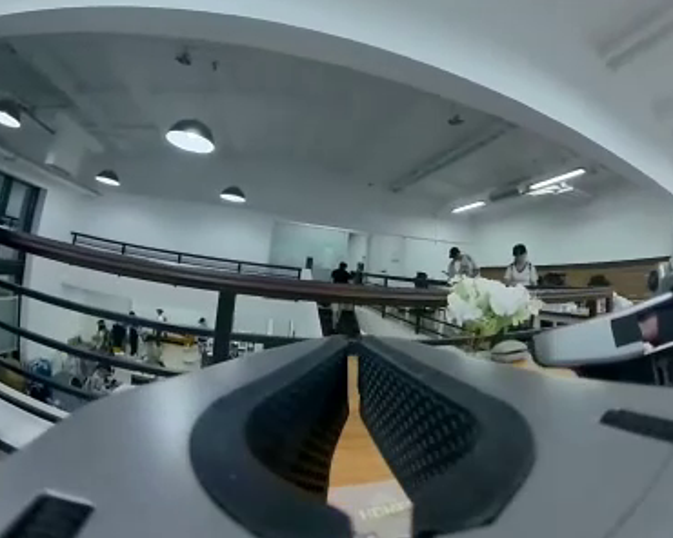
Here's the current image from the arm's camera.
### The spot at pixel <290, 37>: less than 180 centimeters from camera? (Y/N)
Y.

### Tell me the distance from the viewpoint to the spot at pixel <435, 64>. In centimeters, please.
115

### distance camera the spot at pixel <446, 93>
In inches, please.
53

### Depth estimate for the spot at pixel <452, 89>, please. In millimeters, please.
1311

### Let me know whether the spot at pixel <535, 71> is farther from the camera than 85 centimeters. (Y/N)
Y.

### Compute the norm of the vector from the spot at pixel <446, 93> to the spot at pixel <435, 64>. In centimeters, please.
24

